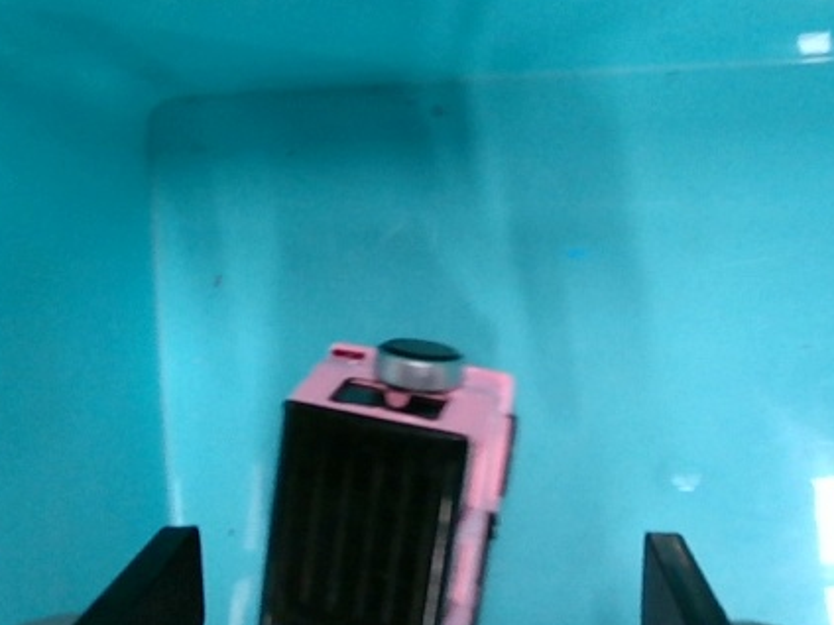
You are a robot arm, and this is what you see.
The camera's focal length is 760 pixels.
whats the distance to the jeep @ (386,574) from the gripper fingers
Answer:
2.2 cm
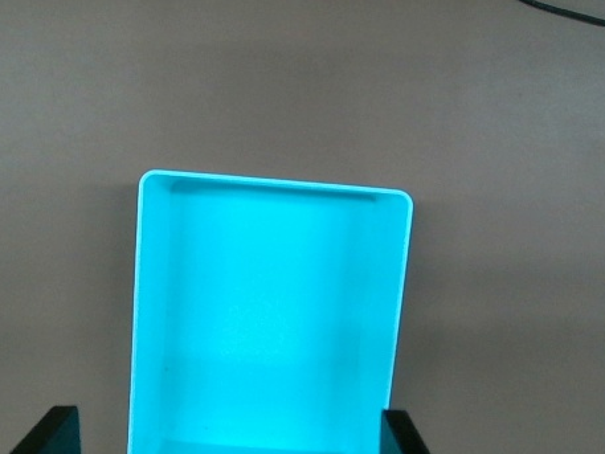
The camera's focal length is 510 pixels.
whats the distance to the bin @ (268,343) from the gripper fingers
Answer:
36.7 cm
